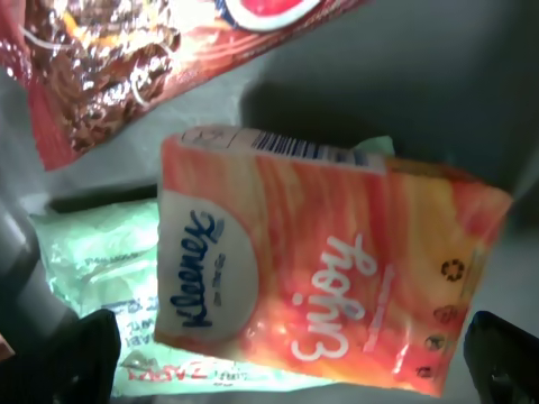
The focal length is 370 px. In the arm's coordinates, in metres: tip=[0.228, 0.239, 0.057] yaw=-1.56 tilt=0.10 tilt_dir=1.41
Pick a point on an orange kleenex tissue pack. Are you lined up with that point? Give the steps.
Orange kleenex tissue pack: pixel (319, 258)
Going straight down, the gripper lands at: (285, 331)
Gap right in the picture ≈ 0.008 m
Gap up in the picture ≈ 0.027 m
Picture right, in the arm's axes = (cos(yaw), sin(yaw)) = (cos(-1.56), sin(-1.56)) = (0.011, -1.000)
Picture up, in the arm's axes = (-sin(yaw), cos(yaw)) = (1.000, 0.011)
Move = gap right × picture right + gap up × picture up = 0.008 × (0.011, -1.000) + 0.027 × (1.000, 0.011) = (0.027, -0.008) m
New position = tip + move = (0.228, 0.239) + (0.027, -0.008) = (0.255, 0.231) m
Distance to move = √(0.027² + (-0.008)²) = 0.028 m
Lined up (within 0.02 m)? 0.028 ≥ 0.02, so no
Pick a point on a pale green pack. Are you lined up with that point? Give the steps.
Pale green pack: pixel (96, 269)
Going straight down, the gripper lands at: (285, 331)
Gap right in the picture ≈ -0.067 m
Gap up in the picture ≈ -0.003 m
Picture right, in the arm's axes = (cos(yaw), sin(yaw)) = (cos(-1.56), sin(-1.56)) = (0.011, -1.000)
Picture up, in the arm's axes = (-sin(yaw), cos(yaw)) = (1.000, 0.011)
Move = gap right × picture right + gap up × picture up = -0.067 × (0.011, -1.000) + (-0.003) × (1.000, 0.011) = (-0.004, 0.067) m
New position = tip + move = (0.228, 0.239) + (-0.004, 0.067) = (0.224, 0.306) m
Distance to move = √((-0.004)² + 0.067²) = 0.067 m
Lined up (within 0.02 m)? 0.067 ≥ 0.02, so no
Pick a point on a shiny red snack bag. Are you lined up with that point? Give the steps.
Shiny red snack bag: pixel (119, 67)
Going straight down, the gripper lands at: (285, 331)
Gap right in the picture ≈ -0.046 m
Gap up in the picture ≈ 0.062 m
Picture right, in the arm's axes = (cos(yaw), sin(yaw)) = (cos(-1.56), sin(-1.56)) = (0.011, -1.000)
Picture up, in the arm's axes = (-sin(yaw), cos(yaw)) = (1.000, 0.011)
Move = gap right × picture right + gap up × picture up = -0.046 × (0.011, -1.000) + 0.062 × (1.000, 0.011) = (0.061, 0.047) m
New position = tip + move = (0.228, 0.239) + (0.061, 0.047) = (0.289, 0.286) m
Distance to move = √(0.061² + 0.047²) = 0.077 m
Lined up (within 0.02 m)? 0.077 ≥ 0.02, so no
